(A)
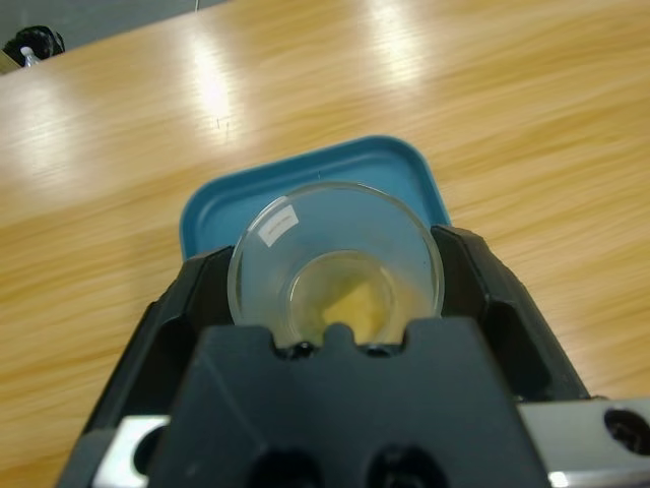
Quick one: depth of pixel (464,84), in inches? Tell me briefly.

9.0 inches.

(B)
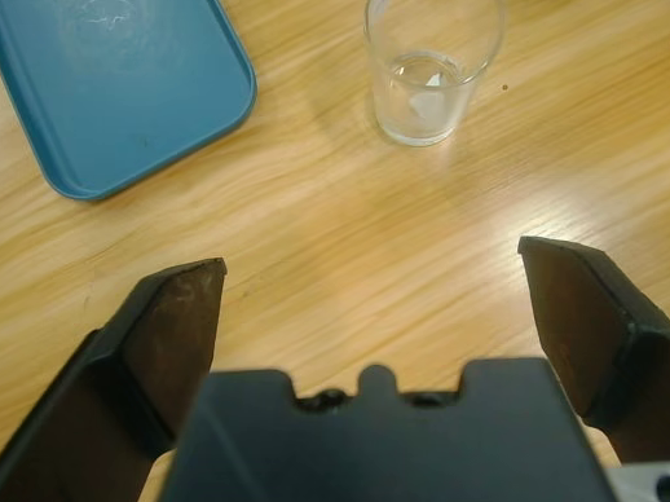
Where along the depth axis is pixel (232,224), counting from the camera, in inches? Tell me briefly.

11.6 inches, roughly.

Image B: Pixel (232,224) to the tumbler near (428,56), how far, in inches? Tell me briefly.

About 7.4 inches apart.

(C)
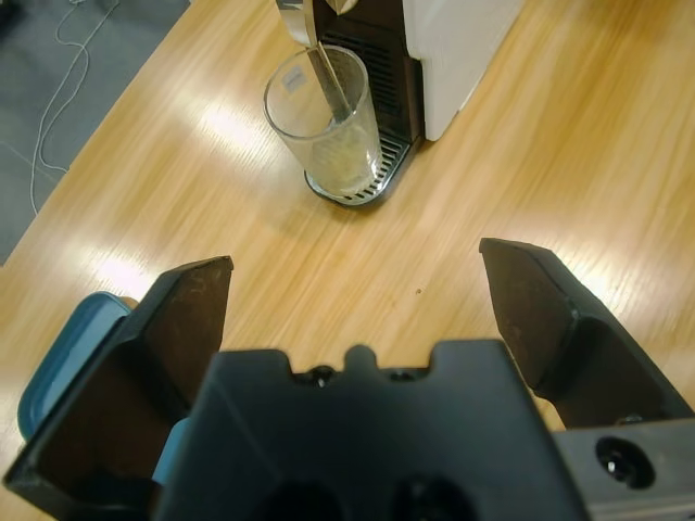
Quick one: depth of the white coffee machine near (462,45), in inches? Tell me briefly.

About 9.3 inches from the camera.

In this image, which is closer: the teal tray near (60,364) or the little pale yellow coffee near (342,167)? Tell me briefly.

The little pale yellow coffee is closer to the camera.

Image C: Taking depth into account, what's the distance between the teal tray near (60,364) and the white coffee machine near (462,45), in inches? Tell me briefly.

I get 19.0 inches.

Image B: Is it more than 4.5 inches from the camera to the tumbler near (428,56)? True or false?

True.

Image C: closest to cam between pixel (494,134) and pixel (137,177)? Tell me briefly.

Pixel (494,134) is the nearer one.

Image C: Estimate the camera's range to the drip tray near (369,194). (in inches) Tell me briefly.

11.1 inches from the camera.

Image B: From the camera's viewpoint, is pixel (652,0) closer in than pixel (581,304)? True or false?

False.

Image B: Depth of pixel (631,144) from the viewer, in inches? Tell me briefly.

Approximately 10.3 inches.

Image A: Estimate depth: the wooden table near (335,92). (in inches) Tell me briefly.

Somewhere near 9.3 inches.

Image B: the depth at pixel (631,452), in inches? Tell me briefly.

2.7 inches.

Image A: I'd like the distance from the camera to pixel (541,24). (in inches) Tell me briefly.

It's about 9.2 inches away.

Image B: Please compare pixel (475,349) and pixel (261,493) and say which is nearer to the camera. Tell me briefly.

Pixel (261,493) is closest.

